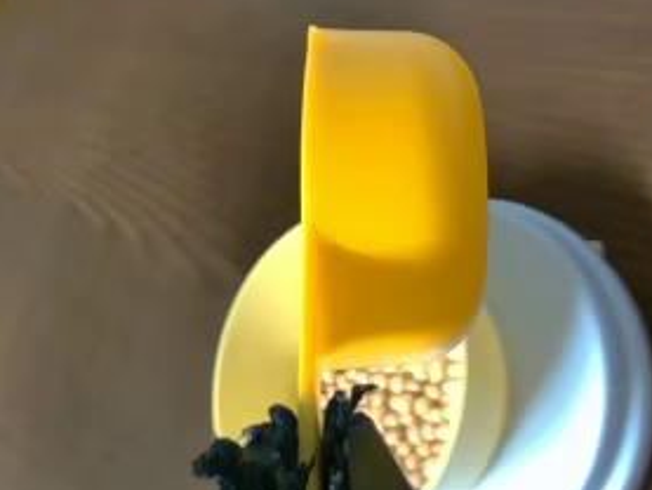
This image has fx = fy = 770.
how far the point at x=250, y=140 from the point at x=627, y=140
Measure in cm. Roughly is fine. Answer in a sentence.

Measured point to point, the point at x=250, y=140 and the point at x=627, y=140 are 24 cm apart.

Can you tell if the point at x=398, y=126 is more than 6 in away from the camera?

No.

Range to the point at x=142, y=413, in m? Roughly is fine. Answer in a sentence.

Seen from the camera, the point at x=142, y=413 lies at a depth of 0.48 m.

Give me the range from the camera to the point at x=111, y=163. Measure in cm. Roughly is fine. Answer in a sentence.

The point at x=111, y=163 lies at roughly 59 cm from the camera.

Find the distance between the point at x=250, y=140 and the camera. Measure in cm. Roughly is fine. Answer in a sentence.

Relative to the camera, the point at x=250, y=140 sits at a depth of 48 cm.

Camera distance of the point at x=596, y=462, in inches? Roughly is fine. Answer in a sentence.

Relative to the camera, the point at x=596, y=462 sits at a depth of 10 in.

